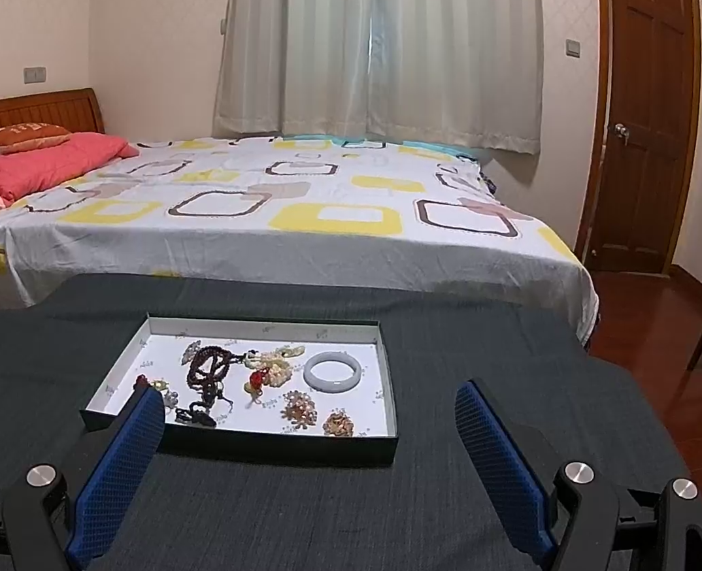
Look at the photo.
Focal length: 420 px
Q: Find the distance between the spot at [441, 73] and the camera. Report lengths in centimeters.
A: 176.9 cm, roughly.
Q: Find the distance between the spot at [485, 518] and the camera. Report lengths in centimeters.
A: 31.8 cm, roughly.
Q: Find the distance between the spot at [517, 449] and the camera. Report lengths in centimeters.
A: 8.5 cm, roughly.
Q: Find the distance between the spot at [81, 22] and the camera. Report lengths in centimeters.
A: 169.7 cm, roughly.
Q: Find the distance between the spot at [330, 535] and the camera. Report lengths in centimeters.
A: 30.3 cm, roughly.
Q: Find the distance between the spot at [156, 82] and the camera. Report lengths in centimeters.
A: 194.6 cm, roughly.
